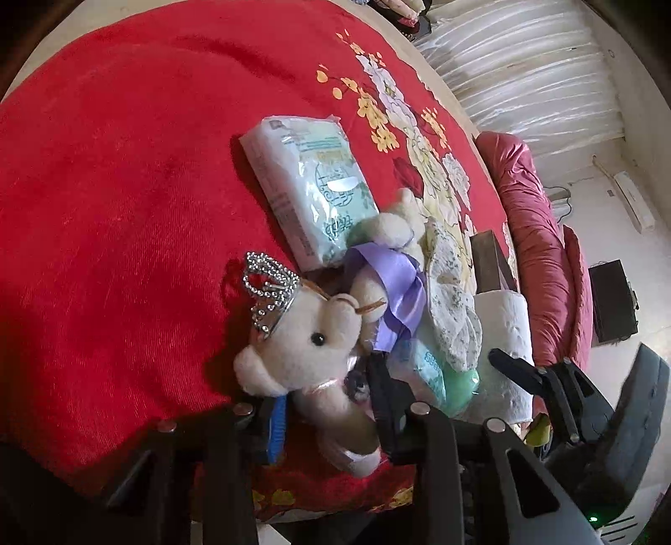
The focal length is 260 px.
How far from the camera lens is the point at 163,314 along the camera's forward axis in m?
0.073

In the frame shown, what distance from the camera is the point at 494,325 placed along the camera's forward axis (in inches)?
7.74

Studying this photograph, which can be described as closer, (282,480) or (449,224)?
(282,480)

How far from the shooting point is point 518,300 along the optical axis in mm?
201

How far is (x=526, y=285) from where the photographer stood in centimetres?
80.3

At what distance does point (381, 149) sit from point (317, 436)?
8.91 inches

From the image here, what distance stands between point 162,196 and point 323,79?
0.174 metres

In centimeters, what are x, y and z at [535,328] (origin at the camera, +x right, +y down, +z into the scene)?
(70.8, 12.4, 68.8)

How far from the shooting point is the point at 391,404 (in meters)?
0.080

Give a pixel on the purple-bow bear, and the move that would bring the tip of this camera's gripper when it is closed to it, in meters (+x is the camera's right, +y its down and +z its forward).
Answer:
[394, 276], offset (0.027, -0.042, -0.018)

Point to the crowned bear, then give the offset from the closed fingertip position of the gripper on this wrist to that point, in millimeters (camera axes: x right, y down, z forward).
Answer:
(302, 356), offset (-10, -14, -48)

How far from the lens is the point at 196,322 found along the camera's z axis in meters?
0.081

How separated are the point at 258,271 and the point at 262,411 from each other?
49 millimetres

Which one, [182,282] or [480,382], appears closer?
[182,282]

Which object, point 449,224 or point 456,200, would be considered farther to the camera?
point 456,200

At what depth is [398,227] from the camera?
123 millimetres

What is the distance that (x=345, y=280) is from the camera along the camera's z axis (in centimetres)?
11.3

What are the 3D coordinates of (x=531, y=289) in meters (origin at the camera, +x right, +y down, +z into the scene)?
(0.761, -0.015, 0.773)

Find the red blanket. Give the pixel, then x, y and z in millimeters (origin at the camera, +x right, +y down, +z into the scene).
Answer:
[125, 188], at (-76, -38, 65)

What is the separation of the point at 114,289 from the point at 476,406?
24.4cm
